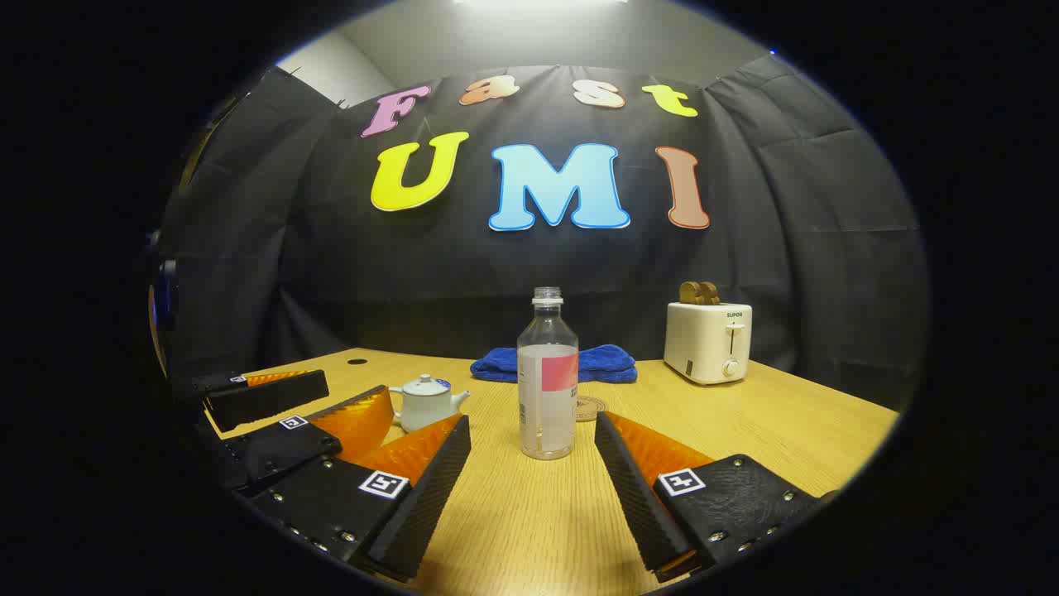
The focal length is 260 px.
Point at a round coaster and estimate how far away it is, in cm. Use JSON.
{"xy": [590, 404], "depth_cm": 36.5}
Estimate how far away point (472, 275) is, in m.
0.619
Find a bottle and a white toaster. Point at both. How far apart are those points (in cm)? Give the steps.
Bottle: at (546, 353), depth: about 21.6 cm
White toaster: at (707, 329), depth: about 36.8 cm
Gap across the image: about 28.2 cm
Depth gap = 36.8 - 21.6 = 15.2 cm
Distance = sqrt(gap across the image^2 + depth gap^2) = sqrt(28.2^2 + 15.2^2) = 32.0 cm
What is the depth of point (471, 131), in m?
0.630
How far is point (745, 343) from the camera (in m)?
0.343
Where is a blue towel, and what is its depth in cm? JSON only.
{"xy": [605, 362], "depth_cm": 50.7}
